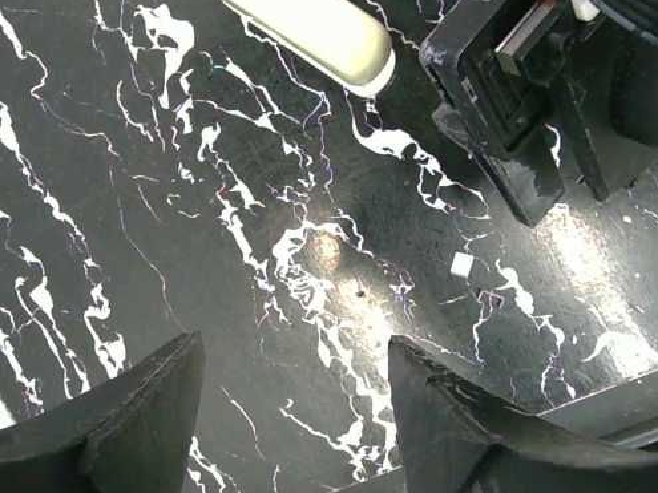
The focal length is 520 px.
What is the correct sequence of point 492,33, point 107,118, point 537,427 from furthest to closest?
point 107,118, point 492,33, point 537,427

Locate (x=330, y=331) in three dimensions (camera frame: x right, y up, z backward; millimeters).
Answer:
(0, -51, -306)

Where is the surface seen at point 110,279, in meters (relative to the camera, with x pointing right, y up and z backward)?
(-0.140, -0.021, -0.324)

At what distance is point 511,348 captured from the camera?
0.292 metres

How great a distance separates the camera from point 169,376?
0.347ft

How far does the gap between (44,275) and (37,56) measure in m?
0.138

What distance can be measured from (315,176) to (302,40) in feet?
0.252

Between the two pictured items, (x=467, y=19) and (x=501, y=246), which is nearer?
(x=467, y=19)

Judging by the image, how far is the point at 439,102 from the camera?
282mm

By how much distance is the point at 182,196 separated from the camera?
310 millimetres

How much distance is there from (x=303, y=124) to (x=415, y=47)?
0.071 meters

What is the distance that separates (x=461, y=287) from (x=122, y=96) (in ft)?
0.747

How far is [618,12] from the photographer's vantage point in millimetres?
137

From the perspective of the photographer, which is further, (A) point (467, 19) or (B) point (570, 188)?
(B) point (570, 188)

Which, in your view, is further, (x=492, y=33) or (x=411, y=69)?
(x=411, y=69)

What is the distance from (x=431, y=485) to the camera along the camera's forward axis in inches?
3.83

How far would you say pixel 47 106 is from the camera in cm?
31.6

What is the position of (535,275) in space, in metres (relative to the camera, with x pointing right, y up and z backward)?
(0.111, -0.016, -0.285)

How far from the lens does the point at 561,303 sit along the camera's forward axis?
28.5 centimetres

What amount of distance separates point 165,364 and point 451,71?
0.364 ft

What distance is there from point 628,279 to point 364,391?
155 mm

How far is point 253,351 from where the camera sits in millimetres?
315

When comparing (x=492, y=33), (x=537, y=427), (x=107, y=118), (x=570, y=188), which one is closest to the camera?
(x=537, y=427)
